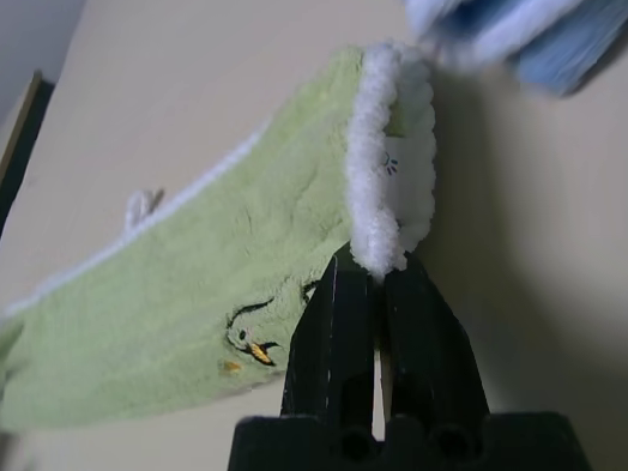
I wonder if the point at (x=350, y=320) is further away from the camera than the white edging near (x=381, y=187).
No.
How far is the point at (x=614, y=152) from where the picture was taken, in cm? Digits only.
12.1
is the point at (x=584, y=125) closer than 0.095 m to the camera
No.
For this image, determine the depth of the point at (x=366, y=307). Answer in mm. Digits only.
96
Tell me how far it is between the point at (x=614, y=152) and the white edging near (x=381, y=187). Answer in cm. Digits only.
6.1
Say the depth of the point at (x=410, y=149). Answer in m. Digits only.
0.141
